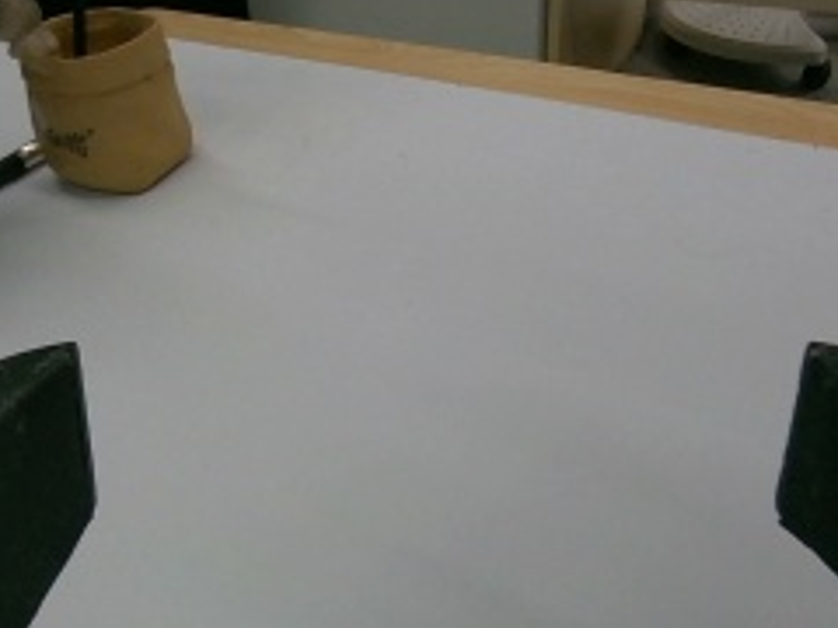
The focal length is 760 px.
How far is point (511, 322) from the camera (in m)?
0.300
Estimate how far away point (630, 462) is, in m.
0.243
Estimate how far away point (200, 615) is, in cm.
21.8
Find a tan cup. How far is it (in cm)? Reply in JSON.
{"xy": [113, 123], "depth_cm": 38.3}
